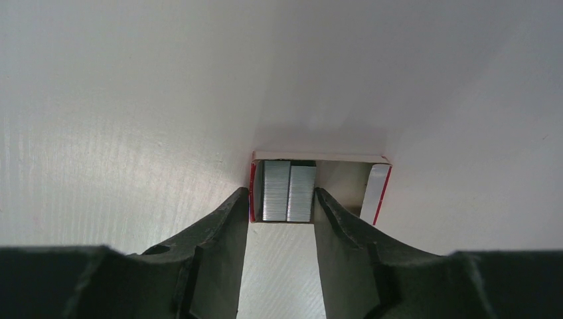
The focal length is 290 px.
Q: What's the depth of the staples at (x=301, y=193) in this frame? I need it in millimeters.
A: roughly 143 millimeters
Q: If I'm looking through this camera, how far away is the small open red-and-white box at (x=372, y=186)? I need it in millimeters.
A: roughly 145 millimeters
Q: Which of point (x=228, y=160) and point (x=184, y=57) is the camera farther from?
A: point (x=228, y=160)
Q: I want to know how far point (x=108, y=100) is from the camera. I need it in millimeters.
A: roughly 127 millimeters
Q: What is the distance between the camera and point (x=465, y=28)? I need it in millimeters.
A: roughly 120 millimeters
Q: Compute the depth of point (x=433, y=171) in camera coordinates. I need it in millimeters.
A: roughly 152 millimeters
